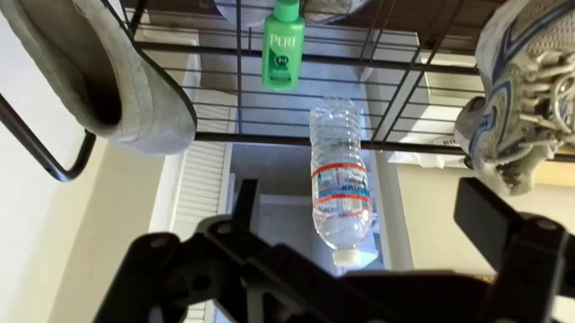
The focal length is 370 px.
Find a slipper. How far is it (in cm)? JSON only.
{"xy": [133, 82], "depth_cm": 34.5}
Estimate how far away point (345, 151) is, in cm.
40.3
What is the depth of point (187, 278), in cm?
11.1
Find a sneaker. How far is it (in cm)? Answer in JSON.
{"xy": [544, 82], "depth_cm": 33.8}
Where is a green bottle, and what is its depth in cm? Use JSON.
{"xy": [282, 45], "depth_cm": 36.0}
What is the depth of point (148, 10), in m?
0.684
